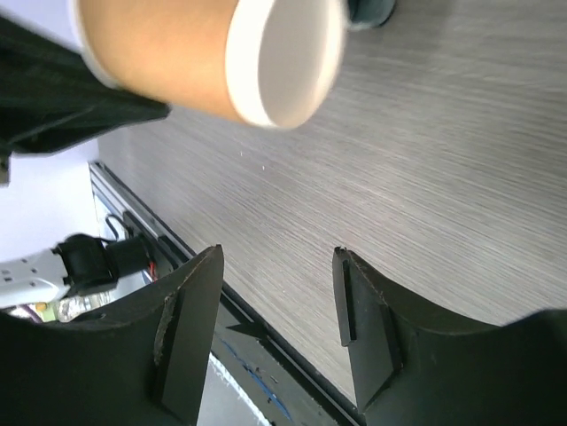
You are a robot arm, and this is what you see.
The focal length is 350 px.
The spot at <226, 282> sits 45.5 centimeters from the camera.
The spot at <508, 35> lies at roughly 16.4 centimeters from the camera.
The image puts the spot at <6, 154> at a depth of 18.0 centimeters.
The spot at <473, 125> sits 18.5 centimeters from the camera.
The spot at <221, 343> lies at roughly 48.0 centimeters from the camera.
Looking at the spot at <438, 302> and the spot at <473, 101>, the one further back is the spot at <438, 302>.
